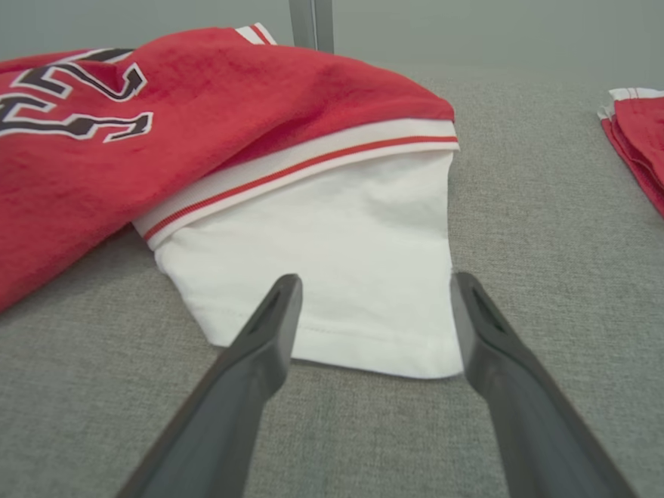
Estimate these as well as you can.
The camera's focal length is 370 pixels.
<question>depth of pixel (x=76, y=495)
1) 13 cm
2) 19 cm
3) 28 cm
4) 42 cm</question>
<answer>1</answer>
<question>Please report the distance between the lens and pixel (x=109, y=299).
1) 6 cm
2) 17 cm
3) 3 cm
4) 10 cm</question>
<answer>2</answer>
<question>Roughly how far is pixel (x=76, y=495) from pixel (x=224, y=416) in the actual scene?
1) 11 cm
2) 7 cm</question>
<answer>1</answer>
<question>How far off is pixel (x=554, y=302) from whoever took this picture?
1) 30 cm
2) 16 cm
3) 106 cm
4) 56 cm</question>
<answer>2</answer>
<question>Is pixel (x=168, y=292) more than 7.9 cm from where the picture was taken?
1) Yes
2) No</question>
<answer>1</answer>
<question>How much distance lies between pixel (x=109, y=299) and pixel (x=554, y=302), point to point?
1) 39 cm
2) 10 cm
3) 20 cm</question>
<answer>3</answer>
